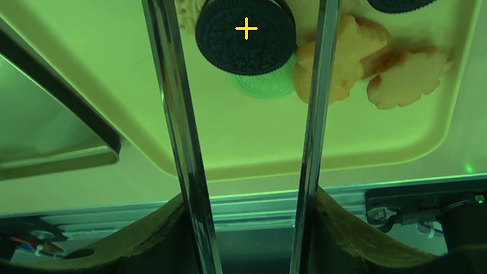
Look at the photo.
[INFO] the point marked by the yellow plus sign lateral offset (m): 0.003 to the left
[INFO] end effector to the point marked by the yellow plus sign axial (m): 0.053
